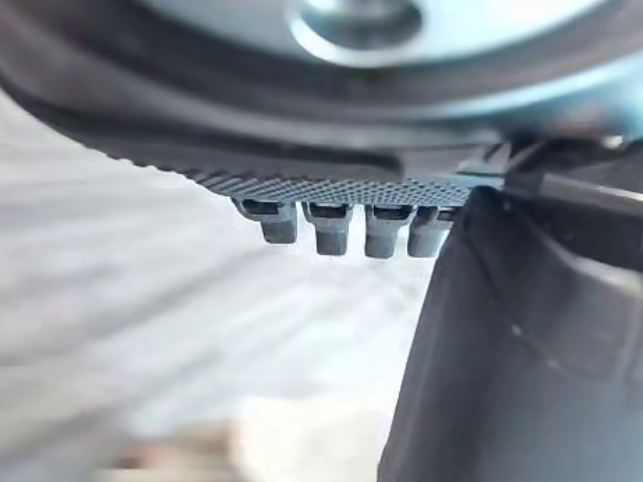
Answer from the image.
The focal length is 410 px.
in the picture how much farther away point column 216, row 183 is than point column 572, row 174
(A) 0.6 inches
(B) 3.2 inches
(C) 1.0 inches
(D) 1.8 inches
(D)

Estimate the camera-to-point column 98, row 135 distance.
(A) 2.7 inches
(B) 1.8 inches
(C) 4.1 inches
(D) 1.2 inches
(A)

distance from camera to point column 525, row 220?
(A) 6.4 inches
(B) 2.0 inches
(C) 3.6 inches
(B)

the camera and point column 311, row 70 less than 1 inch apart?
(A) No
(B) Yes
(A)

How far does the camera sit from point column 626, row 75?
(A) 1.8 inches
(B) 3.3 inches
(A)

